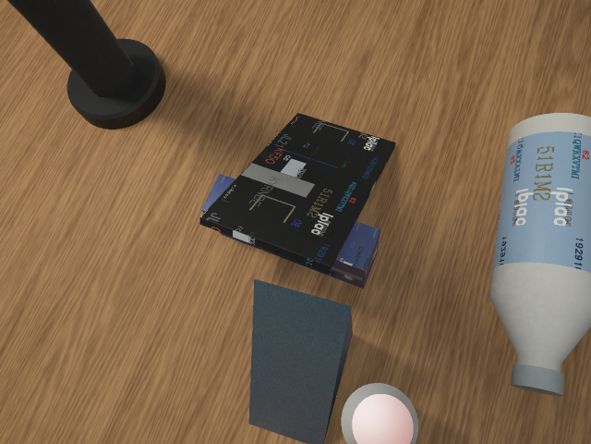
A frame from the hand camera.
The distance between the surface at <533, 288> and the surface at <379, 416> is 5.4 inches.
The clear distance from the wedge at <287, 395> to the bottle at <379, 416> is 0.3 inches.
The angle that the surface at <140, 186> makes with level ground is 0°.
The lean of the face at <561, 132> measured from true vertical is 78°.
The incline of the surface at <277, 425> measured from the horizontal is 54°.
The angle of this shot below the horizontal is 69°.
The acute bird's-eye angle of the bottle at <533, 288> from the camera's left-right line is 76°.
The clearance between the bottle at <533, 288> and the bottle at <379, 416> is 2.7 inches.
